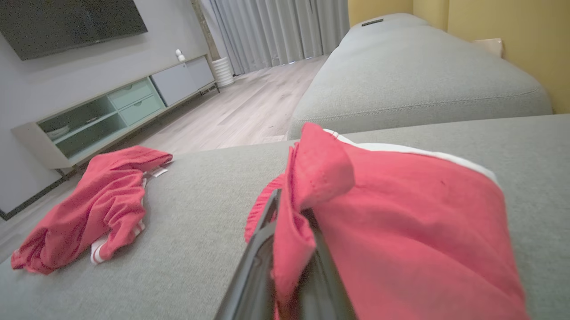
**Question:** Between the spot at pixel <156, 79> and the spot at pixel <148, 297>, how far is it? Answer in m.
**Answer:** 2.473

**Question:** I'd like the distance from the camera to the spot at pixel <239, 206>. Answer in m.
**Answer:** 0.251

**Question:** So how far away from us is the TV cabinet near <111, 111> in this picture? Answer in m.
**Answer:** 1.807

